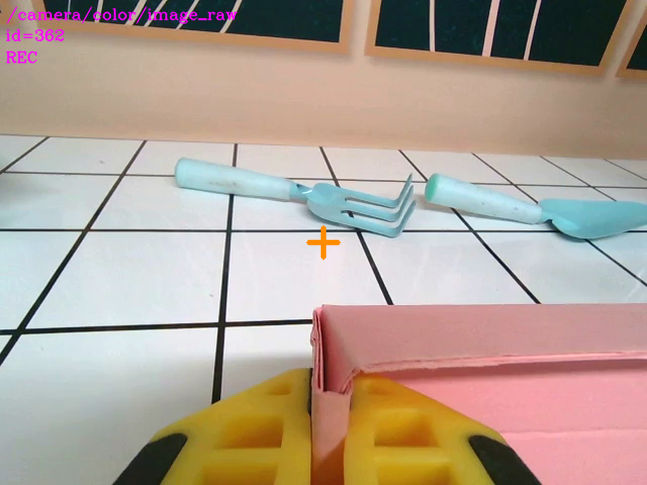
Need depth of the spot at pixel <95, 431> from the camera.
16.0cm.
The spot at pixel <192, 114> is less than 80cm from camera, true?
Yes.
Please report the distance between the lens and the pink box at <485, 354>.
7.4cm.
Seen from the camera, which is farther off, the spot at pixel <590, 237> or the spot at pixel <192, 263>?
The spot at pixel <590, 237>.
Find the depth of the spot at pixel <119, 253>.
26.3cm.
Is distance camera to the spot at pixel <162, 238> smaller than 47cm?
Yes.
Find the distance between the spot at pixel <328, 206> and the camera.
33.4cm.
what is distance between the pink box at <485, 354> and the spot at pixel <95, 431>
15.9cm.
